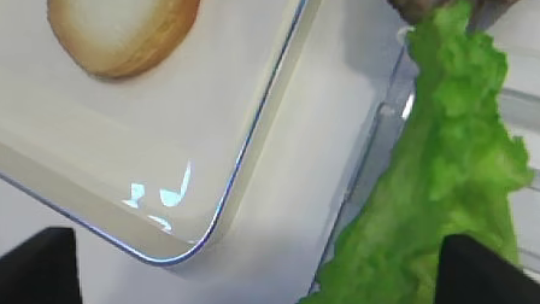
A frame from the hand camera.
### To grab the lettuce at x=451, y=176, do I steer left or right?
right

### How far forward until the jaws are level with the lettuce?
0.026 metres

